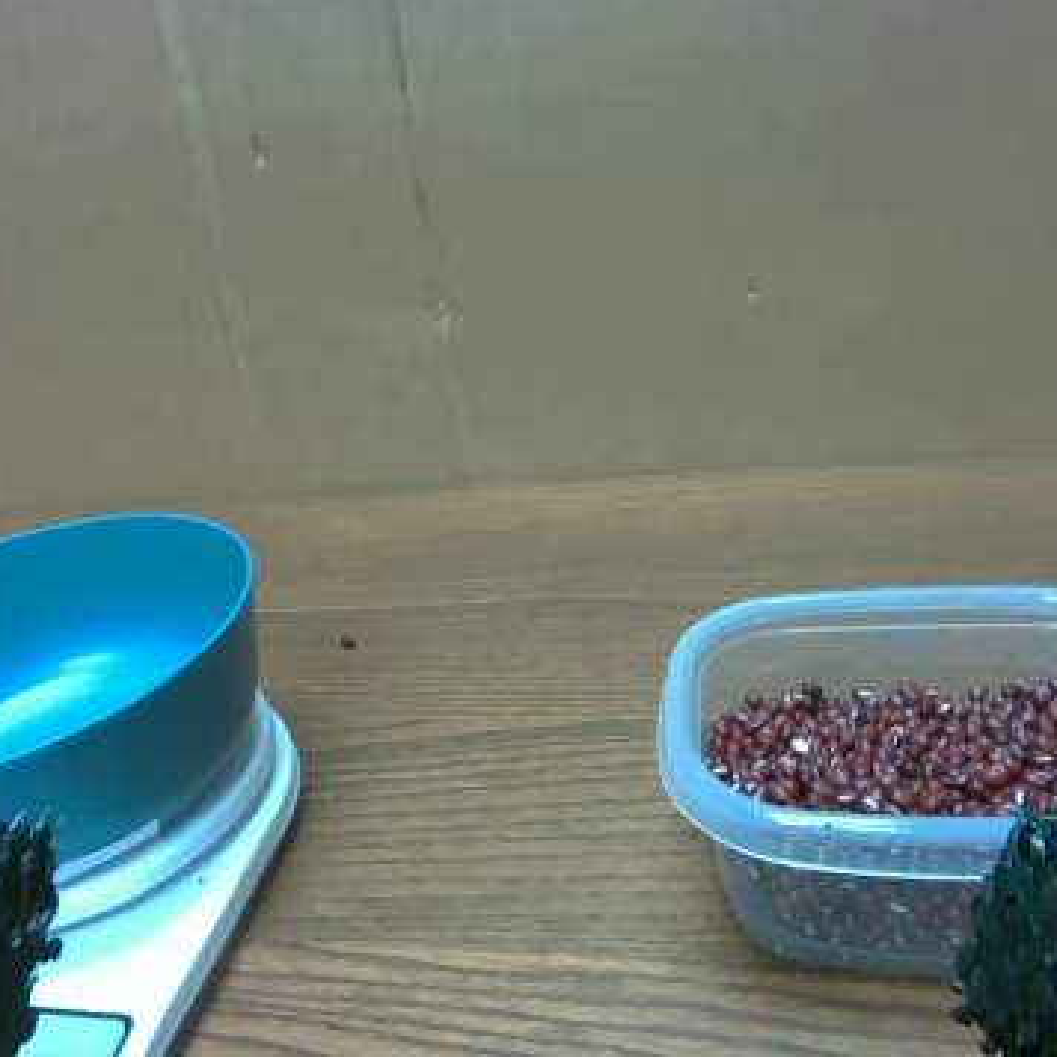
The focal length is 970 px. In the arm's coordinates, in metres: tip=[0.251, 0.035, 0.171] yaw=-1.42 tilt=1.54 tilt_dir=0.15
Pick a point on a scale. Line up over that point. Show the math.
Scale: at (155, 895)
Where the gripper would land: below the image
Error right in the image ~ -0.141 m
Error up in the image ~ 0.154 m
Image right, in the arm's axes = (cos(yaw), sin(yaw)) = (cos(-1.42), sin(-1.42)) = (0.150, -0.989)
Image up, in the arm's axes = (-sin(yaw), cos(yaw)) = (0.989, 0.150)
Move = error right * image right + error up * image up = -0.141 * (0.150, -0.989) + 0.154 * (0.989, 0.150) = (0.131, 0.163) m
New position = tip + move = (0.251, 0.035) + (0.131, 0.163) = (0.382, 0.198) m
Distance to move = sqrt(0.131**2 + 0.163**2) = 0.209 m
Lined up already (within 0.02 m)? 0.209 >= 0.02, so no
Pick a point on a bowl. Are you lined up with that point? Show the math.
Bowl: at (31, 684)
Where the gripper would land: below the image
Error right in the image ~ -0.224 m
Error up in the image ~ 0.254 m
Image right, in the arm's axes = (cos(yaw), sin(yaw)) = (cos(-1.42), sin(-1.42)) = (0.150, -0.989)
Image up, in the arm's axes = (-sin(yaw), cos(yaw)) = (0.989, 0.150)
Move = error right * image right + error up * image up = -0.224 * (0.150, -0.989) + 0.254 * (0.989, 0.150) = (0.218, 0.260) m
New position = tip + move = (0.251, 0.035) + (0.218, 0.260) = (0.469, 0.295) m
Distance to move = sqrt(0.218**2 + 0.260**2) = 0.339 m
Lined up (within 0.02 m)? 0.339 >= 0.02, so no
